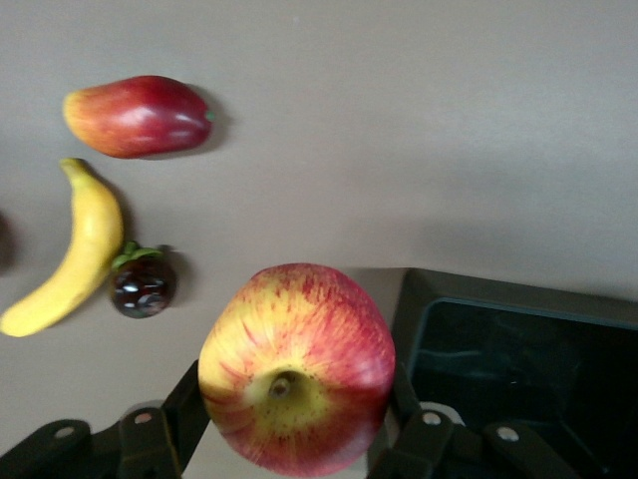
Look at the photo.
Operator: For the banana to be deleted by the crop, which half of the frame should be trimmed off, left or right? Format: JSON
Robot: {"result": "left"}
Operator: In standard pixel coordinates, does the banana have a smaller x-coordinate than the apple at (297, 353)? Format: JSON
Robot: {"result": "yes"}
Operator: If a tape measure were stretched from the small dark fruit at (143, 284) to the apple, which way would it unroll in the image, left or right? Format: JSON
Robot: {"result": "right"}
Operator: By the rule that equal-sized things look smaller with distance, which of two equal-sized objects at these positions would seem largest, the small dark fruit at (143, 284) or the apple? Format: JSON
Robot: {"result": "the apple"}
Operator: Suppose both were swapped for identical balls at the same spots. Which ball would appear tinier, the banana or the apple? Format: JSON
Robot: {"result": "the banana"}
